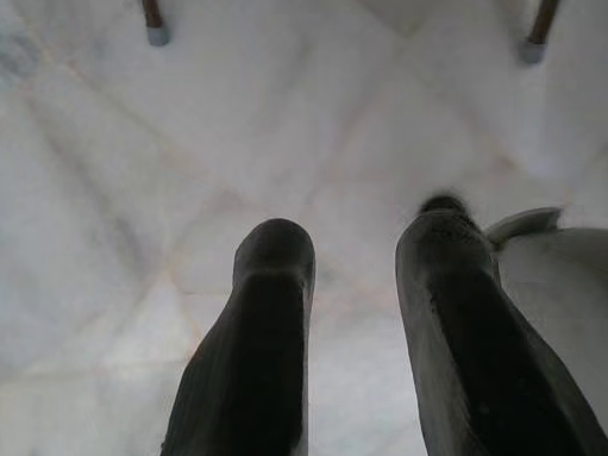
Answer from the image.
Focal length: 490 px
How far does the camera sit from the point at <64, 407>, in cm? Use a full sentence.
The point at <64, 407> sits 67.0 cm from the camera.
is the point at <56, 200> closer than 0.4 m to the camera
Nope
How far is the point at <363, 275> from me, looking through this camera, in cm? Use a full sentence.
From the viewpoint of this photo, the point at <363, 275> is 57.7 cm away.
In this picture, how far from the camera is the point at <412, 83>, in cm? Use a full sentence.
The point at <412, 83> lies at roughly 53.7 cm from the camera.
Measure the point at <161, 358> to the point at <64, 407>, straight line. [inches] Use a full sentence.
A string stretched from the point at <161, 358> to the point at <64, 407> would measure 6.3 in.
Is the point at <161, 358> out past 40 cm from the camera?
Yep
